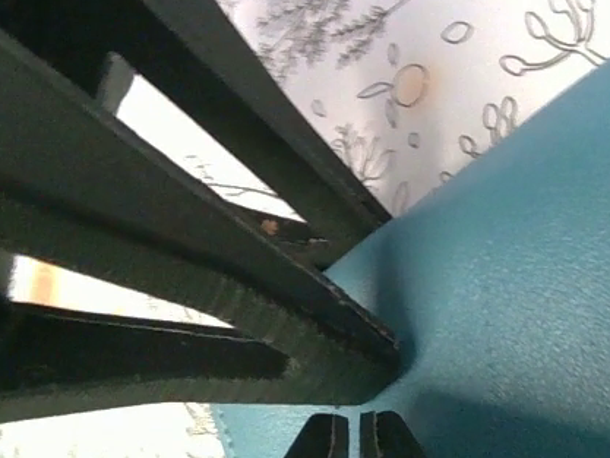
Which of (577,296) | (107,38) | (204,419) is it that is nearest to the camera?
(577,296)

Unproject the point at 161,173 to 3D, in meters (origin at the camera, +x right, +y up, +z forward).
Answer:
(-0.017, 0.007, 0.077)

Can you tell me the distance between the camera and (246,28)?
0.177 metres

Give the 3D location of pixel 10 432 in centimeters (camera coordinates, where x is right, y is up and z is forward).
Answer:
(-12.4, -8.6, 27.5)

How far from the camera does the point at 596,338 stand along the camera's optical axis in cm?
7.4

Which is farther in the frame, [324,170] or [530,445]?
[324,170]

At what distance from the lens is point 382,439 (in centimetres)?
8.0

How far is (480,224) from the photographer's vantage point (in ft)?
0.290

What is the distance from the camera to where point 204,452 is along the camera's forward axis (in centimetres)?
16.2

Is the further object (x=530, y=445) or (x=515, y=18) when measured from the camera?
(x=515, y=18)

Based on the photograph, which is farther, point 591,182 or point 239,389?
point 239,389

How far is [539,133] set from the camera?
0.084m

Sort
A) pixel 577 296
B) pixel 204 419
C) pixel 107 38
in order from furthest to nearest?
pixel 204 419
pixel 107 38
pixel 577 296

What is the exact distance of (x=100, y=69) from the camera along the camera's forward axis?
10.2cm

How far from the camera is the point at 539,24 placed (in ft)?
0.340

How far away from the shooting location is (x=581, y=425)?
0.074 m

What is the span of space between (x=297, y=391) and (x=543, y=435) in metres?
0.038

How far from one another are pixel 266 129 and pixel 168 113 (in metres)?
0.111

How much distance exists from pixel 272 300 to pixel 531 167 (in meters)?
0.039

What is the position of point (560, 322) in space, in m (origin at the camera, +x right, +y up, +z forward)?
(0.032, -0.012, 0.077)
